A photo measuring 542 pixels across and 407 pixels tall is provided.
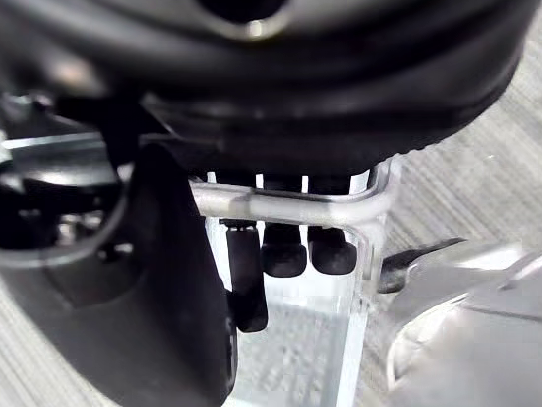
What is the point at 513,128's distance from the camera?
1.734 ft

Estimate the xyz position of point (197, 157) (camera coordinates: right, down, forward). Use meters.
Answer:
(-0.016, -0.010, 0.068)

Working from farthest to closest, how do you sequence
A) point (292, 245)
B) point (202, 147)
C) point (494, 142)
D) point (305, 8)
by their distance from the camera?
point (494, 142) > point (292, 245) > point (202, 147) > point (305, 8)

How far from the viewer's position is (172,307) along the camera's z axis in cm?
6.8

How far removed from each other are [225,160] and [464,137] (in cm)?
62.3

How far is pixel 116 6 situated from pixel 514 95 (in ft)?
2.29

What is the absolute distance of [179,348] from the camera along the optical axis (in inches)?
2.86

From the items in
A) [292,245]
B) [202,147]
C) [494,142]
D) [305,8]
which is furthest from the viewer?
[494,142]

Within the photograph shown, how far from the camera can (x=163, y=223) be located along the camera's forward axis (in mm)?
63

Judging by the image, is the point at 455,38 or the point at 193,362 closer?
the point at 455,38

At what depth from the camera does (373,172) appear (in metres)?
0.10

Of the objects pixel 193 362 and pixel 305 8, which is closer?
pixel 305 8

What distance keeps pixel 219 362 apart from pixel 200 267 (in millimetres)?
35

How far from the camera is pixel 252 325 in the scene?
5.19 inches

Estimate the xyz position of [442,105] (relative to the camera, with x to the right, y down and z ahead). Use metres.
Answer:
(0.032, -0.018, 0.055)

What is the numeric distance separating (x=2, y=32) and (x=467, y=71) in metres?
0.07

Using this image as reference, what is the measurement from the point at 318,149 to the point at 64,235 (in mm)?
51

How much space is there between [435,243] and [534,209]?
177 millimetres

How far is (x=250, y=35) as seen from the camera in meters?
0.04

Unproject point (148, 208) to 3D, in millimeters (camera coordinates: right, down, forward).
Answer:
(-24, 1, 59)

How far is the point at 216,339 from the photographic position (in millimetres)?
84

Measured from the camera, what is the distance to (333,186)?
10.2cm
